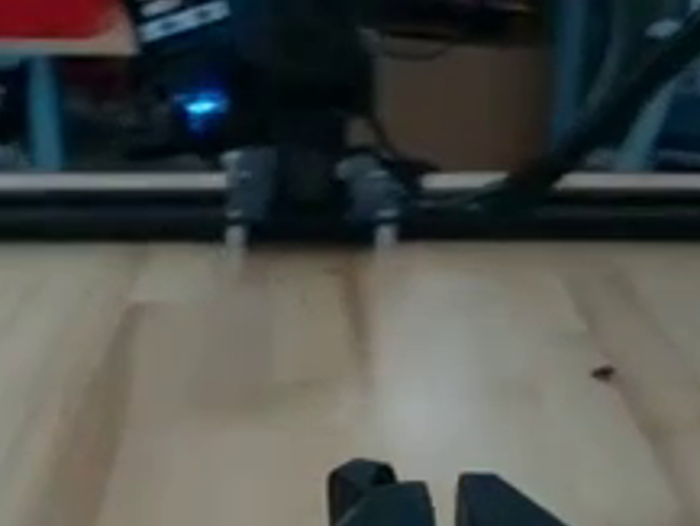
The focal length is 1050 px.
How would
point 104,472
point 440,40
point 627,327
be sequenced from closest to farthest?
point 104,472 → point 627,327 → point 440,40

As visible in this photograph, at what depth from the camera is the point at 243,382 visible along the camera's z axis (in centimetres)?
54.6

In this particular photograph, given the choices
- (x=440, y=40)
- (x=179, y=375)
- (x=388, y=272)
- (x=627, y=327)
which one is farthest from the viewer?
(x=440, y=40)

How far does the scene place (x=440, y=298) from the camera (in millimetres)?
657

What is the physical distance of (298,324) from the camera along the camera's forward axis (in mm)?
616

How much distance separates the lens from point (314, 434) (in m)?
0.49

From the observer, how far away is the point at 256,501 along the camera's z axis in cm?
43.9

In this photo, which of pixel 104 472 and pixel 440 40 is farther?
pixel 440 40

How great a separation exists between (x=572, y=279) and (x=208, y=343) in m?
0.25

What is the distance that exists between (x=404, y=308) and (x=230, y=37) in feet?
0.62

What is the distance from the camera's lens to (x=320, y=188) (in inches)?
29.38

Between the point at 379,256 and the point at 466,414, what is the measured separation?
0.760 ft

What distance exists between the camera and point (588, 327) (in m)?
0.61

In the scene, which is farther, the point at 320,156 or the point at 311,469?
the point at 320,156

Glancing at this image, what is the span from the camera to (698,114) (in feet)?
7.33

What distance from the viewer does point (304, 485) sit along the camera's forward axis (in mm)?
450

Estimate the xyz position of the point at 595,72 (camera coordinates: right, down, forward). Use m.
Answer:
(0.538, -0.412, 2.322)

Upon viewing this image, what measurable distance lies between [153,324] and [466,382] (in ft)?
0.63

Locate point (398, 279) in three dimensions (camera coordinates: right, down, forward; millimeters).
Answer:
(32, 12, 687)

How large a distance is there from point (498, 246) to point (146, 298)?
255 mm

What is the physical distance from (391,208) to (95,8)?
1523 millimetres

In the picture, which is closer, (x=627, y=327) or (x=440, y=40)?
(x=627, y=327)

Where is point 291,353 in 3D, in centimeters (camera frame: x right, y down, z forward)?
(-3.2, 5.1, 57.7)
